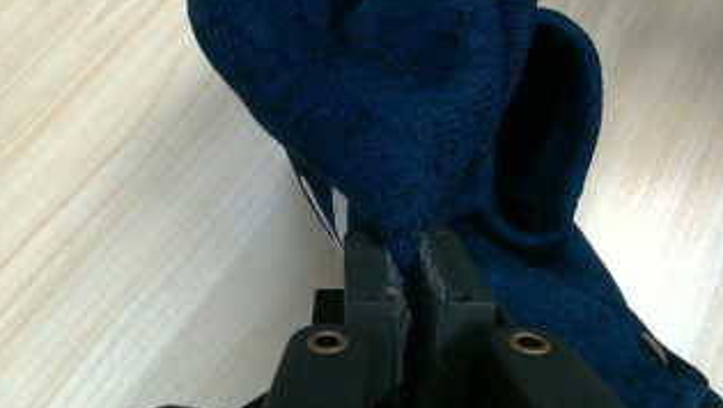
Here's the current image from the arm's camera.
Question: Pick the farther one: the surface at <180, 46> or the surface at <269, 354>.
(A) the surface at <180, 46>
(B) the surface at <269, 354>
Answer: (A) the surface at <180, 46>

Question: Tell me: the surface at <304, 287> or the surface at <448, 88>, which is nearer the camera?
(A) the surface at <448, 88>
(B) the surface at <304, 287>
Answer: (A) the surface at <448, 88>

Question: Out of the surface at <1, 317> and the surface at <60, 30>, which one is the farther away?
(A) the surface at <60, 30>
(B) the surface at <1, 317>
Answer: (A) the surface at <60, 30>

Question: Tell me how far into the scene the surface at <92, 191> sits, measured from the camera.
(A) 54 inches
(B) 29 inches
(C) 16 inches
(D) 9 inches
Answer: (D) 9 inches

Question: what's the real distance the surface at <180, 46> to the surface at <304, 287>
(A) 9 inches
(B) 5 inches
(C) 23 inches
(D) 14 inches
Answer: (B) 5 inches

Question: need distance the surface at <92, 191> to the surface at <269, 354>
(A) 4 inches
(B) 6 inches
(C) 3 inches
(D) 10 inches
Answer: (A) 4 inches

